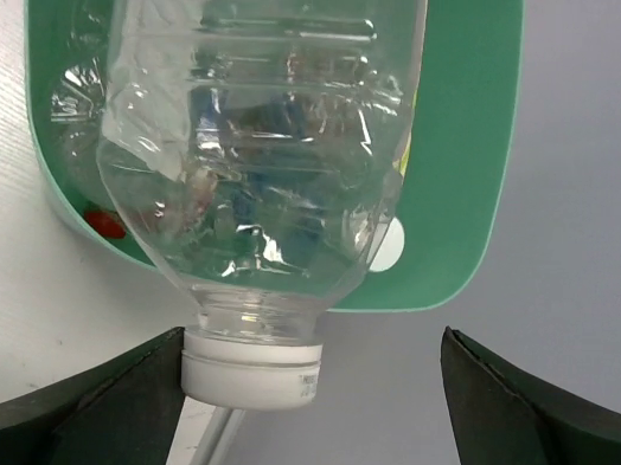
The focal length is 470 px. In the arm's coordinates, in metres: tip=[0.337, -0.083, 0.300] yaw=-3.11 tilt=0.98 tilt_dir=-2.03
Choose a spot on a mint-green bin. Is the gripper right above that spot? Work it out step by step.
Mint-green bin: pixel (473, 31)
Spot straight below the gripper: (130, 286)
Error right in the picture ~ 0.134 m
Error up in the picture ~ 0.153 m
Picture right, in the arm's axes = (cos(yaw), sin(yaw)) = (cos(-3.11), sin(-3.11)) = (-1.000, -0.032)
Picture up, in the arm's axes = (-sin(yaw), cos(yaw)) = (0.032, -1.000)
Move = error right * picture right + error up * picture up = 0.134 * (-1.000, -0.032) + 0.153 * (0.032, -1.000) = (-0.129, -0.157) m
Goal = tip + move = (0.337, -0.083) + (-0.129, -0.157) = (0.208, -0.240) m
Distance to move = sqrt((-0.129)**2 + (-0.157)**2) = 0.203 m
Lined up (within 0.02 m)? 0.203 >= 0.02, so no
